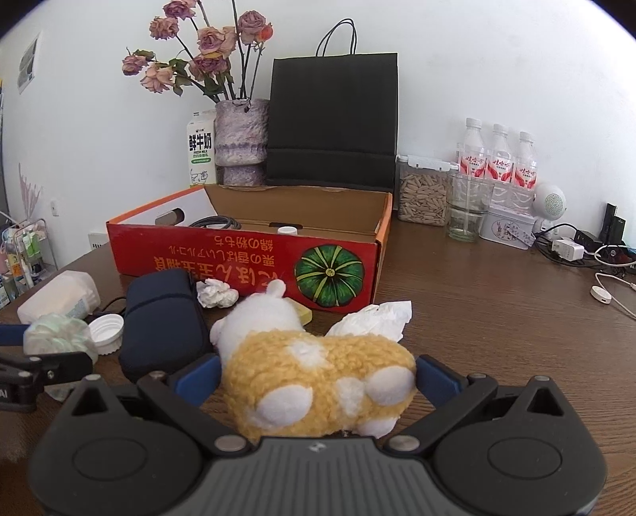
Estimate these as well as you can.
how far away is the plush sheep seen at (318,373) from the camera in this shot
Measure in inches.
4.5 in
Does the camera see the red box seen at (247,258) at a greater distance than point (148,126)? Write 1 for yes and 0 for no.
0
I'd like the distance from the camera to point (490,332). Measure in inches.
9.2 in
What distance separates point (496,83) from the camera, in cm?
41.9 cm
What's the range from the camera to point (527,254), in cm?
41.4 cm
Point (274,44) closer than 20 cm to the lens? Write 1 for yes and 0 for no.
0
